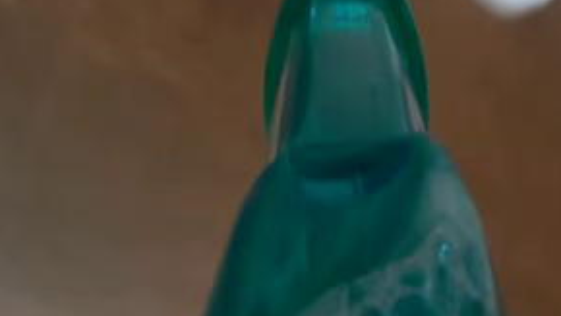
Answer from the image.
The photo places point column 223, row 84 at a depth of 45 cm.
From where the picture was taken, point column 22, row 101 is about 40 cm away.
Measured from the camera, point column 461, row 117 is 52 cm away.
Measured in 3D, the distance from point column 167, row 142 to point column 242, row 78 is 7 cm.
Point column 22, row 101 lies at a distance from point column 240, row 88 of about 14 cm.
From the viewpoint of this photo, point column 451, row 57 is 51 cm away.
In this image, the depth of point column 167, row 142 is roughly 44 cm.
